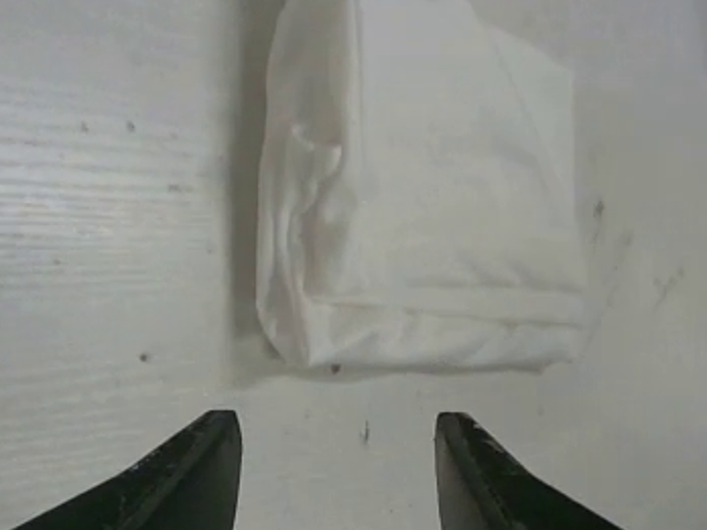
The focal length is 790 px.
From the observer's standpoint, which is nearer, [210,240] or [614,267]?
[210,240]

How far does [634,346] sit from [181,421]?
10.88 inches

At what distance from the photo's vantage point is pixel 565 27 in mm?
395

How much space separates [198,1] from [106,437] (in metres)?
0.13

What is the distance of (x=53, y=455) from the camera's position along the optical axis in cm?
19.1

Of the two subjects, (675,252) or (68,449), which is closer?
(68,449)

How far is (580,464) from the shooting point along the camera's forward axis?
1.186 ft

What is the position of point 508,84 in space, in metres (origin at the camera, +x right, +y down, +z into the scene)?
(0.058, -0.066, 0.300)

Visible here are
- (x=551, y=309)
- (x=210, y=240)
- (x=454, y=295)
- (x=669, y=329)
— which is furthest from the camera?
(x=669, y=329)

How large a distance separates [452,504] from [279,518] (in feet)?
0.38

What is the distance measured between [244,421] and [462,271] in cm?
9.7

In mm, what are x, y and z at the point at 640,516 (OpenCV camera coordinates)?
(150, 131, 399)

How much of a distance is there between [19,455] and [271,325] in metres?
0.08

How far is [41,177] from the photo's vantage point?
199 mm

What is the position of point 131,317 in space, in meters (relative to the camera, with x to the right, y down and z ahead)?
(-0.059, 0.014, 0.211)

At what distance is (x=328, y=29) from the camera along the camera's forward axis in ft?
0.76

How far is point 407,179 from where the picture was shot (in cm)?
25.8

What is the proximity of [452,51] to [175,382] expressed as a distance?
0.14m

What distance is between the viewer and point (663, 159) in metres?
0.46

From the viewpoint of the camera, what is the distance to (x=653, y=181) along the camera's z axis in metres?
0.45

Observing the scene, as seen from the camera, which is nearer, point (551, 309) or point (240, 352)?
point (240, 352)

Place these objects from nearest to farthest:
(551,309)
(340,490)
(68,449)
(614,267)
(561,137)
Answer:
1. (68,449)
2. (340,490)
3. (551,309)
4. (561,137)
5. (614,267)

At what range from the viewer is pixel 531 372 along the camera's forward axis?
13.39 inches
